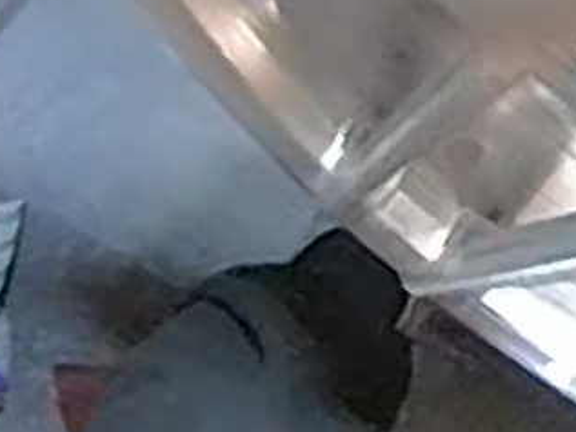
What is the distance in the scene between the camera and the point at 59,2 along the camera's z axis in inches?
40.93

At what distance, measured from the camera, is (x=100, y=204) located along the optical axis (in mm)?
975

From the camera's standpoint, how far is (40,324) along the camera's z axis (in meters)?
0.940

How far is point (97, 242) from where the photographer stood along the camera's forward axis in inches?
37.96

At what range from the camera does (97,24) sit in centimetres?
103.4

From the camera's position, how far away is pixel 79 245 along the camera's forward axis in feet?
3.159

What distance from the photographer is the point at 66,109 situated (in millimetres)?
1009

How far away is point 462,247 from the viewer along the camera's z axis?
48.9 centimetres

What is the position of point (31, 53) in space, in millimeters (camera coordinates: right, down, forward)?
(-189, -120, 1028)

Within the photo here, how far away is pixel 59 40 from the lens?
103.1 centimetres
